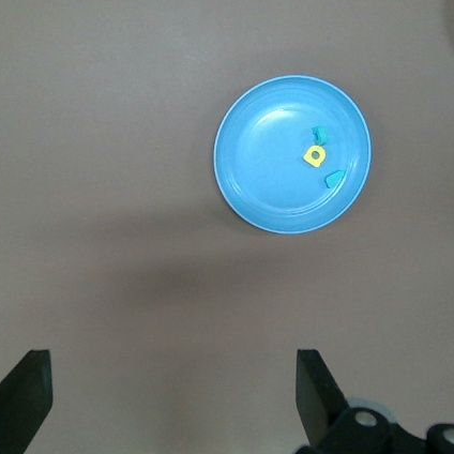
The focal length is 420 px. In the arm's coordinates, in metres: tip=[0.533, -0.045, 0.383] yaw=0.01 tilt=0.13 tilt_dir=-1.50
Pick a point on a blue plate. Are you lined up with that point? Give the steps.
Blue plate: pixel (277, 192)
Going straight down, the gripper lands at: (191, 185)
Error right in the picture ≈ 0.113 m
Error up in the picture ≈ -0.010 m
Picture right, in the arm's axes = (cos(yaw), sin(yaw)) = (cos(0.01), sin(0.01)) = (1.000, 0.010)
Picture up, in the arm's axes = (-sin(yaw), cos(yaw)) = (-0.010, 1.000)
Move = error right * picture right + error up * picture up = 0.113 * (1.000, 0.010) + (-0.010) * (-0.010, 1.000) = (0.113, -0.009) m
New position = tip + move = (0.533, -0.045) + (0.113, -0.009) = (0.646, -0.054) m
Distance to move = sqrt(0.113^2 + (-0.009)^2) = 0.113 m
Lined up (within 0.02 m)? 0.113 >= 0.02, so no
